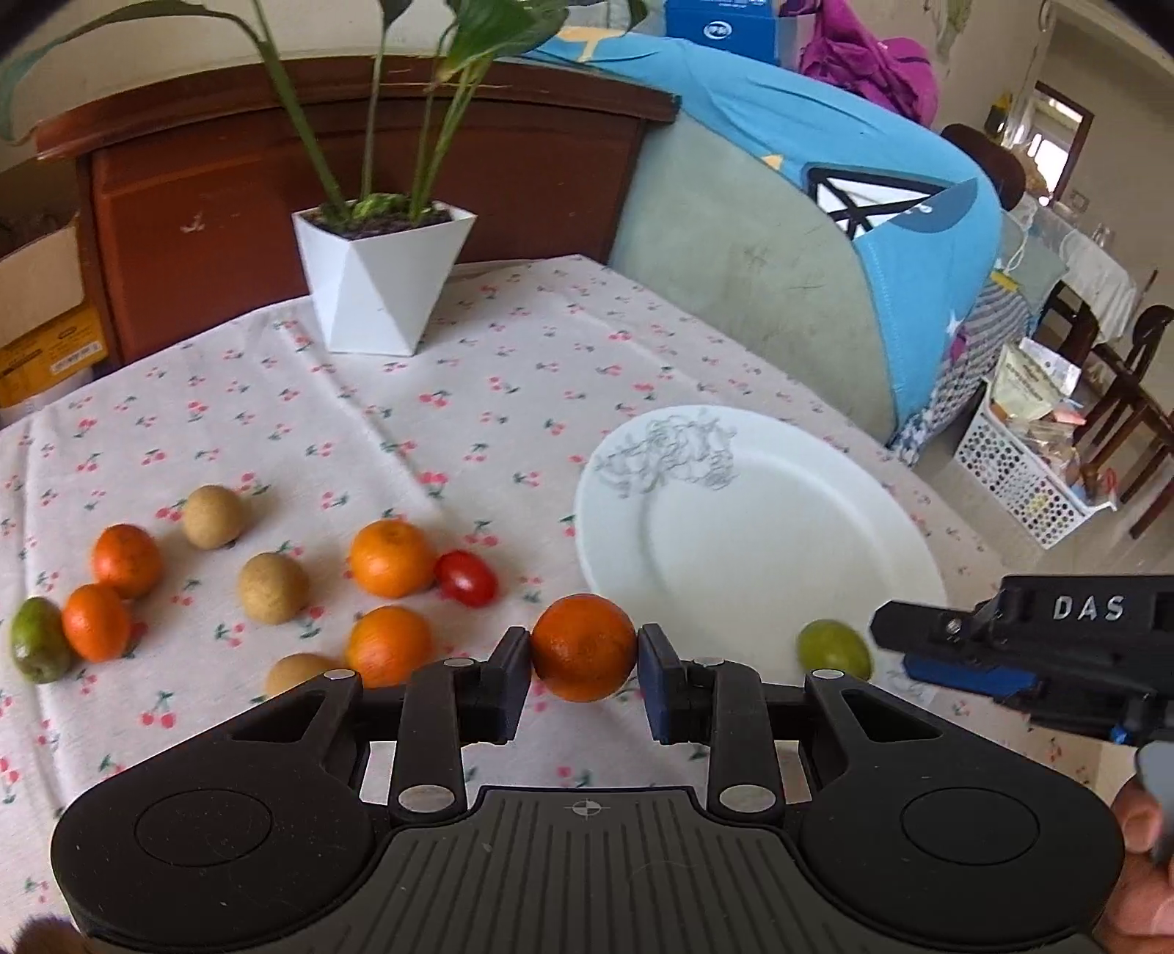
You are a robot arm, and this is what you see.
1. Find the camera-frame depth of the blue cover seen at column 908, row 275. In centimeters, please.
Maybe 32.8 centimeters.
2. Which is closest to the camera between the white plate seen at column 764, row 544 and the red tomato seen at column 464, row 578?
The red tomato is closest.
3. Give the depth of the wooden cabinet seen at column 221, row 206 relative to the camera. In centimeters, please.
Somewhere near 23.9 centimeters.
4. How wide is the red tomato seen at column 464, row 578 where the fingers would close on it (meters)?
Approximately 0.026 meters.
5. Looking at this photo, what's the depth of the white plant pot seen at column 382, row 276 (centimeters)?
Estimated at 26.5 centimeters.
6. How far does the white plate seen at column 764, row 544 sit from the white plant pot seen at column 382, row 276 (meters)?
Approximately 0.246 meters.
